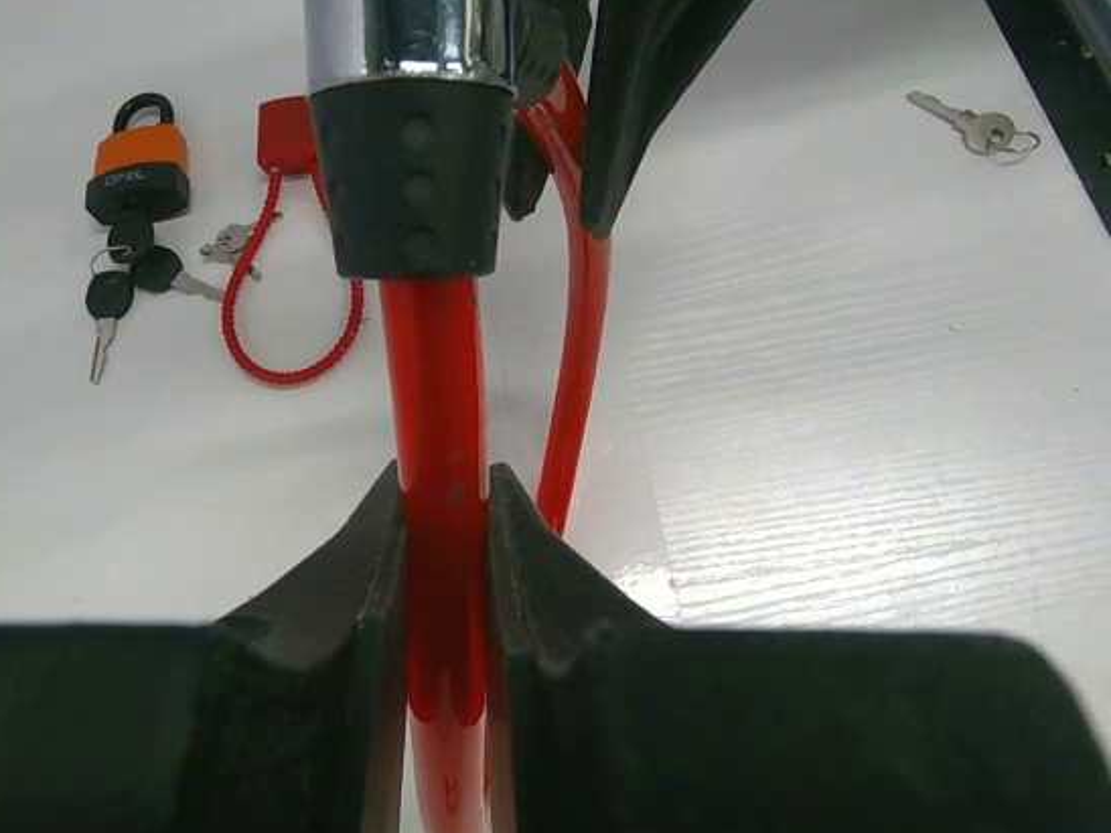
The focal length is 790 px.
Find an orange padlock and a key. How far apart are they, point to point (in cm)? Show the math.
Orange padlock: at (140, 171), depth ~ 36.0 cm
Key: at (108, 298), depth ~ 36.0 cm
Gap in the image plane ~ 6.1 cm
Depth gap = 36.0 - 36.0 = 0.0 cm
Distance = sqrt(gap in the image plane**2 + depth gap**2) = sqrt(6.1**2 + 0.0**2) = 6.1 cm
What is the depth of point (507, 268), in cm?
33.6
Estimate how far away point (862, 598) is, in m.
0.268
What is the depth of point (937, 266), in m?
0.304
